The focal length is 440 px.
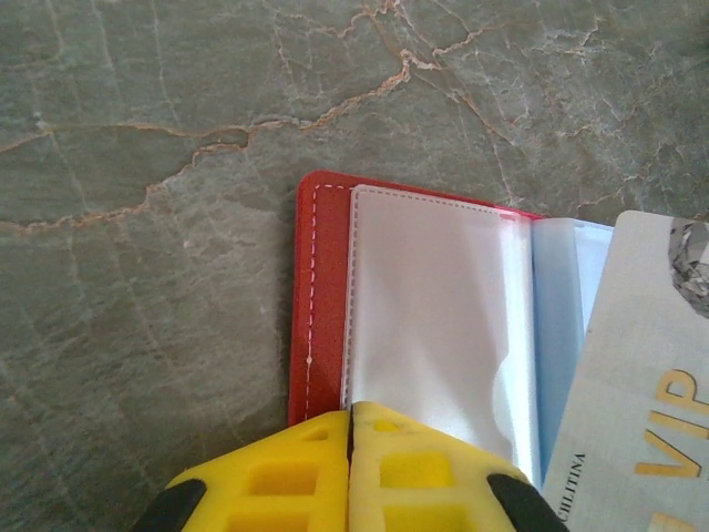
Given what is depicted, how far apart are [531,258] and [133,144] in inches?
4.05

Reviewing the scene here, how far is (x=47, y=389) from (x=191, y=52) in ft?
0.231

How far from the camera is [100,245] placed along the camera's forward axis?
0.258 ft

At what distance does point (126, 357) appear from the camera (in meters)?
0.079

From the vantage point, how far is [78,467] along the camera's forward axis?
0.073m

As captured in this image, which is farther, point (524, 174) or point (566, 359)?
point (524, 174)

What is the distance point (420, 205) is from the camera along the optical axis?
0.346 feet

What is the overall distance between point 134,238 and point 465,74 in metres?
0.105

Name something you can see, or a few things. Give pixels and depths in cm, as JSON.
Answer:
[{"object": "card", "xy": [637, 421], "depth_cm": 9.7}]

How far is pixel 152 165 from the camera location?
8.5 cm

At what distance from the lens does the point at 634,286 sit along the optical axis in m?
0.102

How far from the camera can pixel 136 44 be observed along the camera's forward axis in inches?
3.38

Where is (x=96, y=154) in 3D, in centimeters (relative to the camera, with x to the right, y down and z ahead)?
(-4.7, -2.1, 8.0)

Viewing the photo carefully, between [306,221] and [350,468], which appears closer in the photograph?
[350,468]

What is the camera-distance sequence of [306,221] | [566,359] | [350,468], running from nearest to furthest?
[350,468]
[306,221]
[566,359]

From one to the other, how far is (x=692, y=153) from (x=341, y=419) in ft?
0.709

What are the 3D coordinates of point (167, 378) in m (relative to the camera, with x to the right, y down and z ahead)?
(-0.034, 0.021, 0.082)

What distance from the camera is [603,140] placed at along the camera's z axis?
0.541ft
